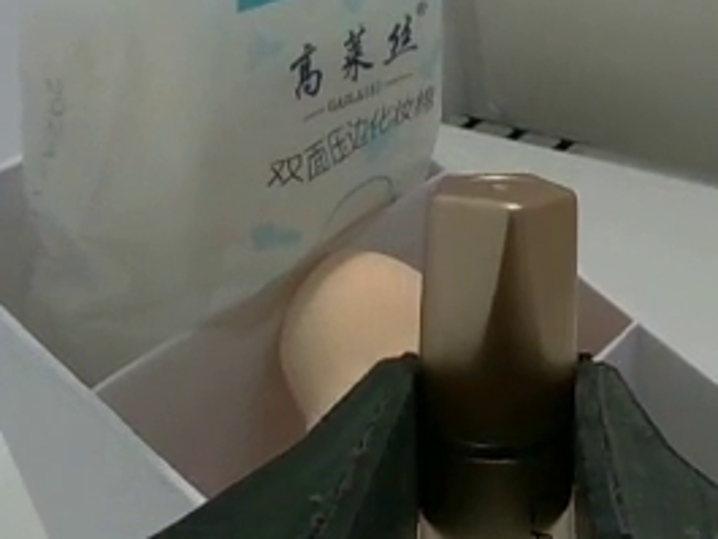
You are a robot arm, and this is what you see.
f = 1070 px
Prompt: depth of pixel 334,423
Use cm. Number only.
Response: 12.0

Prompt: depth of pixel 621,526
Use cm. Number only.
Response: 8.6

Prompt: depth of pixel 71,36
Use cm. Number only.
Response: 17.7

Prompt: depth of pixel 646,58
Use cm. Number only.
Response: 53.8

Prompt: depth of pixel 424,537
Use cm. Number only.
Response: 13.8

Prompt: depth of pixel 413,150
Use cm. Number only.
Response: 21.9

